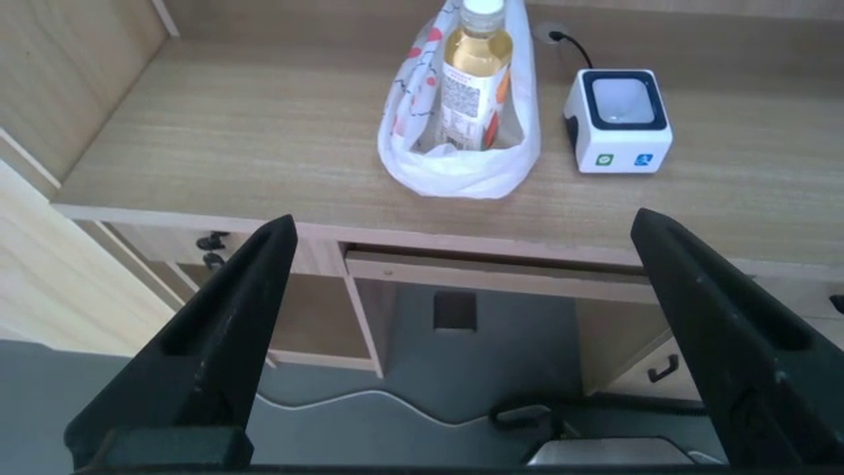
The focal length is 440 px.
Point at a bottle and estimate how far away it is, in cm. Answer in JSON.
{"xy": [479, 45], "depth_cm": 40.6}
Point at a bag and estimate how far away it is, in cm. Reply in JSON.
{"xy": [441, 170], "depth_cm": 41.9}
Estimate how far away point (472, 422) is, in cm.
103.5
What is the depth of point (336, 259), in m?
0.569
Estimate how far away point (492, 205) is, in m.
0.491
